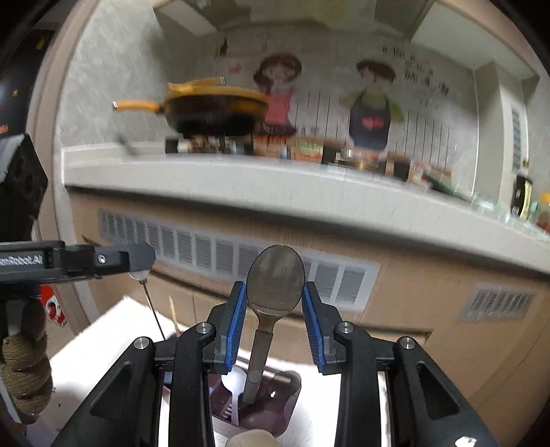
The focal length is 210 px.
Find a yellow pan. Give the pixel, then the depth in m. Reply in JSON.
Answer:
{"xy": [213, 110], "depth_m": 0.431}

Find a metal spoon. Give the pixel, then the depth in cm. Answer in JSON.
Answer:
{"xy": [275, 279], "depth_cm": 12.4}

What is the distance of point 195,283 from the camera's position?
359 millimetres

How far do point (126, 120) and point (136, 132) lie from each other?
7.7 centimetres

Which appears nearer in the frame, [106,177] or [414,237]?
[414,237]

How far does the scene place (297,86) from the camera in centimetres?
69.4

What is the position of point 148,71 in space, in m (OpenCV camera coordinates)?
(-0.496, -0.642, 0.539)

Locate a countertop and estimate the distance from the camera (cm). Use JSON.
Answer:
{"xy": [275, 193], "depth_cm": 24.5}

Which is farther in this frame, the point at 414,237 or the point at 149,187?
the point at 149,187

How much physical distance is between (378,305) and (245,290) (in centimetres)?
25.0

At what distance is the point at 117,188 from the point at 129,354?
37.9 cm

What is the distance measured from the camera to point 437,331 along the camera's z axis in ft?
0.867

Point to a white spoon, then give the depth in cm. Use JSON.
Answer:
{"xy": [232, 389], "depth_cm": 20.6}

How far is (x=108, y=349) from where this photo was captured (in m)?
0.275

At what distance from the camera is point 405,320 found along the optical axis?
27.5 cm

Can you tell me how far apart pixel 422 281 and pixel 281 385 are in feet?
0.795

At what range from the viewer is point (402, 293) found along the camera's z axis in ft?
0.868

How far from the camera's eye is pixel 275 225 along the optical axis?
28.4 cm

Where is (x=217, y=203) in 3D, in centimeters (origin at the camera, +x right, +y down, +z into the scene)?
(-8.1, -4.3, 29.7)

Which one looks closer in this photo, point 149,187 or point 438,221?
point 438,221

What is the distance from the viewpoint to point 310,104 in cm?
70.8
